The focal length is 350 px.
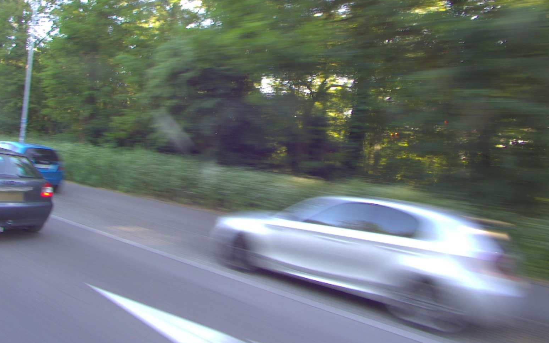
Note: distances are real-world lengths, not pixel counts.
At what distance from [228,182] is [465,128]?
6.85 m

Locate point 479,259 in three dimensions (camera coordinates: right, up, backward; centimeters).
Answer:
(228, -94, -407)

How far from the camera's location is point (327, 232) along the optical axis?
4.80 metres

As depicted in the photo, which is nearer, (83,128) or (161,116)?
(161,116)

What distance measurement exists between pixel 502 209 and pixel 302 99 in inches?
220

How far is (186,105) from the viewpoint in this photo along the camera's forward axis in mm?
12197

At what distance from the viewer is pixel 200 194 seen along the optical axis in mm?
11703

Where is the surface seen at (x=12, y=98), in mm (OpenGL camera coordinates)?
(-20446, 5455, -26095)

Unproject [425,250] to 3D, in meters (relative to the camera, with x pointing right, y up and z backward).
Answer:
(1.77, -0.90, -4.25)

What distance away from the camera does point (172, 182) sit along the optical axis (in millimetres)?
12087

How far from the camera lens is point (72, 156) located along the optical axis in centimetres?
1518

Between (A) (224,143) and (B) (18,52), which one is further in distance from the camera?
(B) (18,52)

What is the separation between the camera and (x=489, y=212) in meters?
8.28

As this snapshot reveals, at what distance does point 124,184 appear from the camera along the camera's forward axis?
13.3 meters

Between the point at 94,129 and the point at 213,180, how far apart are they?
10.1 m

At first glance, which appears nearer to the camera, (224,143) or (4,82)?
(224,143)

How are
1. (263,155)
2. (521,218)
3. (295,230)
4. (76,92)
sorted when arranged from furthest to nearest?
(76,92) → (263,155) → (521,218) → (295,230)

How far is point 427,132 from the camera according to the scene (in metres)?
9.22

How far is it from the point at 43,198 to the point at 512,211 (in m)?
9.28

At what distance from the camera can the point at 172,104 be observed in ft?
38.5

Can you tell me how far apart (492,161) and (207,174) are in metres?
8.15

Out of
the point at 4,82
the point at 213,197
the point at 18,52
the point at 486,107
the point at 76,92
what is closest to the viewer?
the point at 486,107

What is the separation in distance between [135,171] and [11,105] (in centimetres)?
1770
